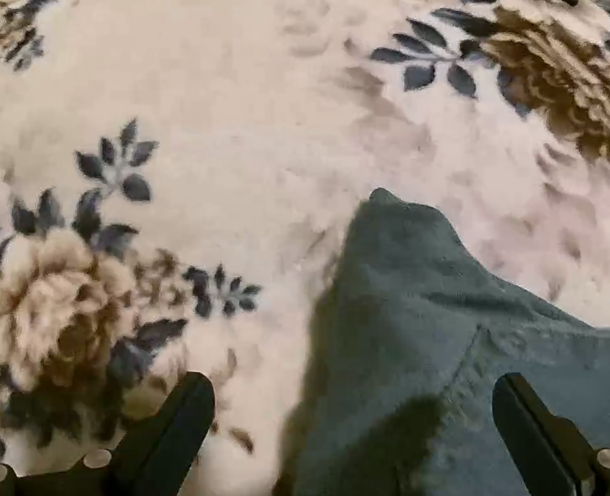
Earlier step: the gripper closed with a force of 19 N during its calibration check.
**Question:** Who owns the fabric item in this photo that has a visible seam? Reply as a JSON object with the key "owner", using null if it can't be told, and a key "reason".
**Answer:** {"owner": null, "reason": "The photo doesn't show who owns it."}

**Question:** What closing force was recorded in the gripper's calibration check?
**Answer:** The recorded closing force was 19 N.

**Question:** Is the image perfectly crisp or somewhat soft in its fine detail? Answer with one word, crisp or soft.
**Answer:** Soft

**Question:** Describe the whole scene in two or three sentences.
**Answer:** A plain, dull blue-green piece of fabric with a visible seam lies on a pale, cream-and-pinkish cloth printed with large brown flowers and dark leaves. Two dark gripper fingers reach in from the bottom left and bottom right of the view.

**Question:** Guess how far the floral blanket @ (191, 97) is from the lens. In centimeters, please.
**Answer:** 21.1 centimeters

